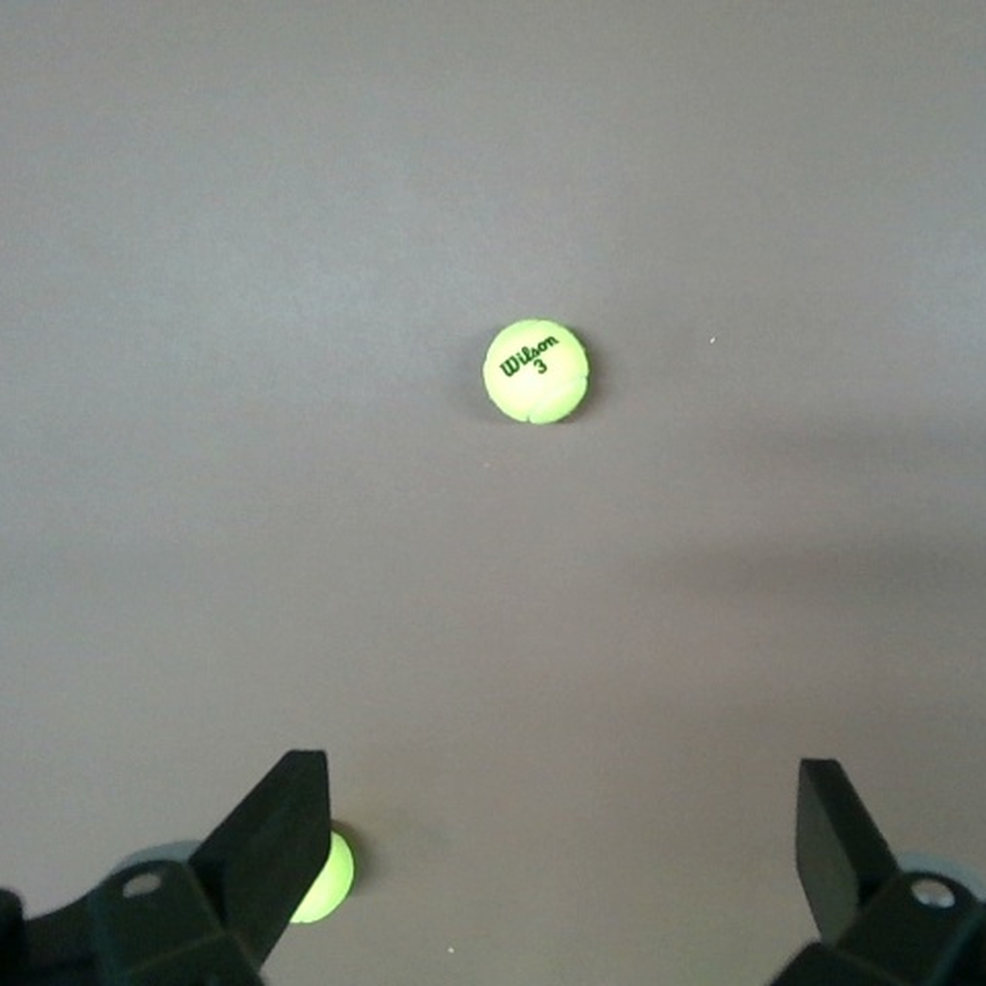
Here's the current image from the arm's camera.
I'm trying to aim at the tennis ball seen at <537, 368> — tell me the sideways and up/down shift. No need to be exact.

Go 4 centimetres to the left and 12 centimetres up.

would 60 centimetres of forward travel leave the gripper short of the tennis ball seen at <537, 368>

no

